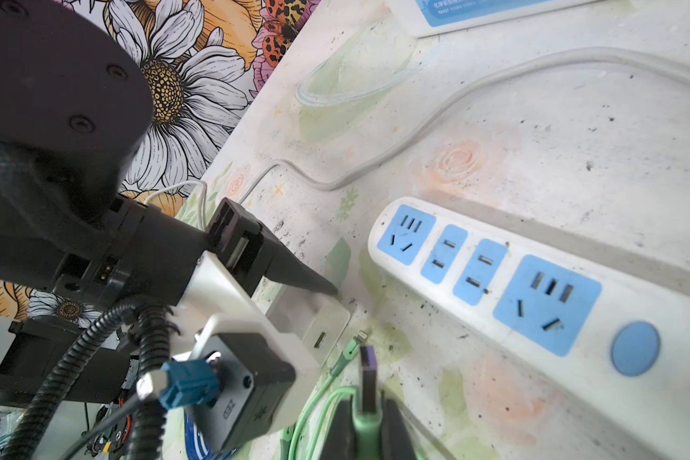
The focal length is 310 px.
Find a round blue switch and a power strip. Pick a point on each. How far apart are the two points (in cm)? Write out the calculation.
Round blue switch: at (637, 341), depth ≈ 11.9 cm
Power strip: at (684, 370), depth ≈ 11.0 cm
Difference across the image ≈ 1.0 cm
Depth difference = 11.9 - 11.0 = 0.9 cm
Straight-line distance = √(difference across the image² + depth difference²) = √(1.0² + 0.9²) = 1.3 cm
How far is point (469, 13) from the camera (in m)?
0.282
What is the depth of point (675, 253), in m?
0.145
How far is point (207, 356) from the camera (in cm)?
12.4
